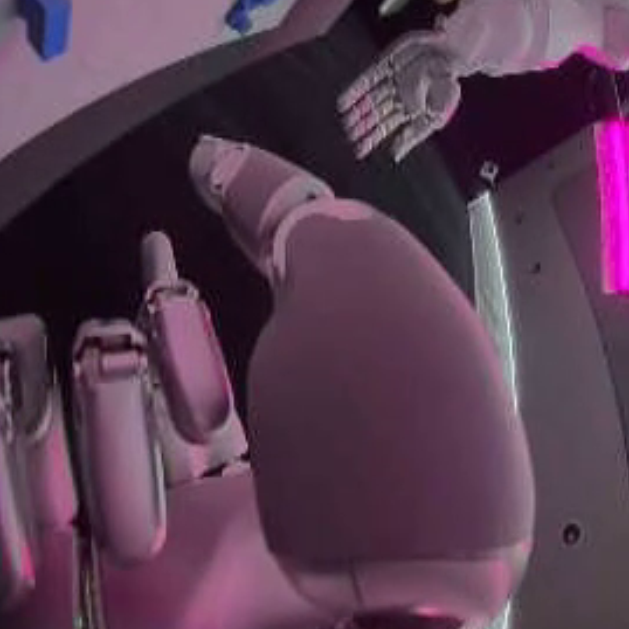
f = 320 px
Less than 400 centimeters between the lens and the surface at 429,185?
Yep.
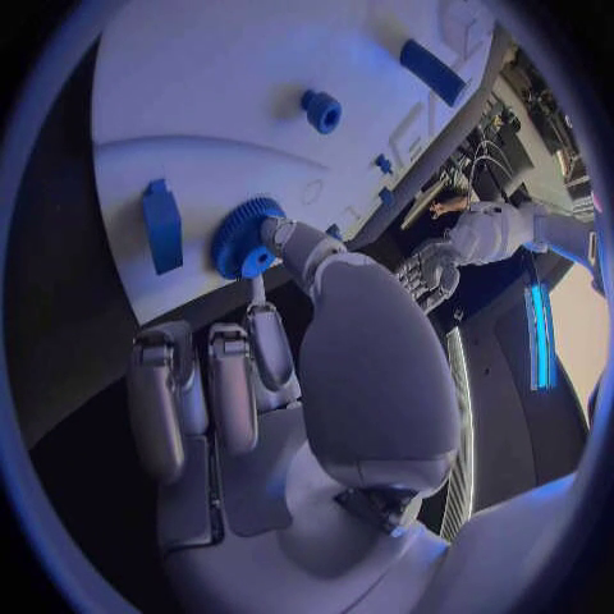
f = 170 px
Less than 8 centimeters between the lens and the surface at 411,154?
Nope.
